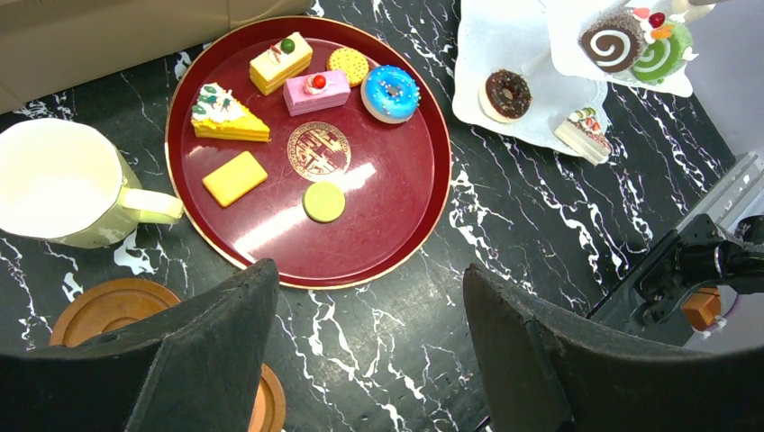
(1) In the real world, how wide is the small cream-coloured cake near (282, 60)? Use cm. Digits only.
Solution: 3.5
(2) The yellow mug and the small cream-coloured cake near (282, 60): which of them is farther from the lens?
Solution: small cream-coloured cake
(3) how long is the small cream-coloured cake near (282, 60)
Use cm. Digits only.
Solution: 7.1
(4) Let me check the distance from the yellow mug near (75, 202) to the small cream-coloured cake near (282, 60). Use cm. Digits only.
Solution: 23.3
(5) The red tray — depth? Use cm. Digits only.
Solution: 41.7
